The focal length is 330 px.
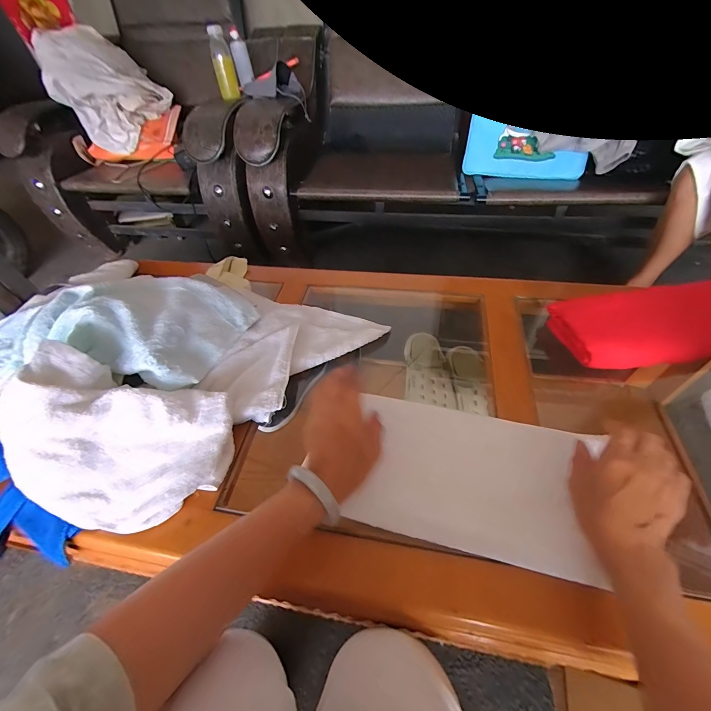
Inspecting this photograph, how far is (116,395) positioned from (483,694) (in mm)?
728

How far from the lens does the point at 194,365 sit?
1.523 feet

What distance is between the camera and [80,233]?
4.311ft

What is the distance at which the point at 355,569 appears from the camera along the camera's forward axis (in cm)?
35.7

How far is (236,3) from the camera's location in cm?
126.3

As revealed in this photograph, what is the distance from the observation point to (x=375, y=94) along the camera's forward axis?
1.26m

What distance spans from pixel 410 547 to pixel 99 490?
369 millimetres

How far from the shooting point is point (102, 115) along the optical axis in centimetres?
122.7

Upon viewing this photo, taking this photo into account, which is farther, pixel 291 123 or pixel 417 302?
pixel 291 123

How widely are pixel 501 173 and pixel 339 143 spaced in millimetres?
630

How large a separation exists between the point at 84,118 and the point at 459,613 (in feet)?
5.84

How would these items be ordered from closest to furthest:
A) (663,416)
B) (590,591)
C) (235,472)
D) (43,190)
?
1. (590,591)
2. (235,472)
3. (663,416)
4. (43,190)

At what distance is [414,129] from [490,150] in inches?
13.98

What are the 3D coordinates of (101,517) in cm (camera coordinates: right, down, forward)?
(-29.9, 19.0, 39.0)

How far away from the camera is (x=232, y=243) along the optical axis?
4.001ft

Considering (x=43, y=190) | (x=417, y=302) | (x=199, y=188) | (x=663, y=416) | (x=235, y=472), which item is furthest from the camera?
(x=43, y=190)

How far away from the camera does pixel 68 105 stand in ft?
3.83

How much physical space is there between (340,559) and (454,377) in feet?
1.88

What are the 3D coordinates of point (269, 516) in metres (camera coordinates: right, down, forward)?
(-0.083, 0.157, 0.324)

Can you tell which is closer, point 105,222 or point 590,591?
point 590,591

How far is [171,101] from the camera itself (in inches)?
50.94

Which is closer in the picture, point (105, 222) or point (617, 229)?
point (617, 229)

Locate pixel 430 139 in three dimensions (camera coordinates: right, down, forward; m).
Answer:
(0.289, -0.831, 1.277)
